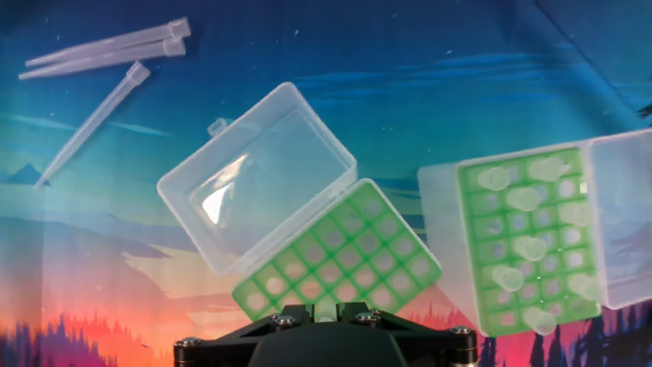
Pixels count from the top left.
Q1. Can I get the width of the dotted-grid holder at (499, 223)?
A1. 8.3 centimetres

